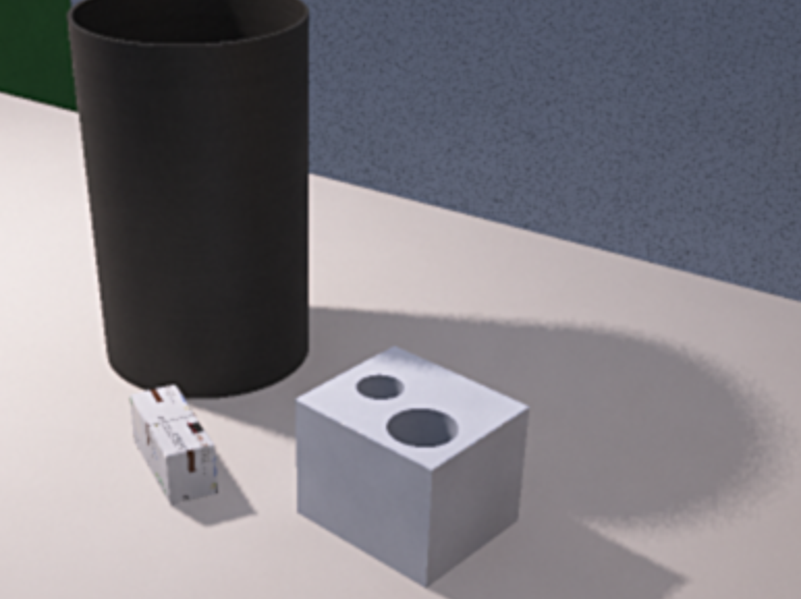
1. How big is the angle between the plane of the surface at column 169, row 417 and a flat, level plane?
about 0°
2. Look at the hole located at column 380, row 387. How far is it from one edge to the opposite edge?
about 2.5 cm
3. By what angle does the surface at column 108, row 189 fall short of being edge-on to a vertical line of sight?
about 1°
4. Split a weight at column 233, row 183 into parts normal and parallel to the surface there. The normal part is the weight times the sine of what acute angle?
about 0°
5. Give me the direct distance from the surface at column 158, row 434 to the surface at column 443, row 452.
about 16.8 cm
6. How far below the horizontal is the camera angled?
about 27°
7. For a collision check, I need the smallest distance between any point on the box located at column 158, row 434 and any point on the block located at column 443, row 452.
about 4.7 cm
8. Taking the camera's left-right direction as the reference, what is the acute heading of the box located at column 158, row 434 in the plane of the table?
about 63°
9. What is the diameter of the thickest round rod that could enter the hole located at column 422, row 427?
about 3.6 cm
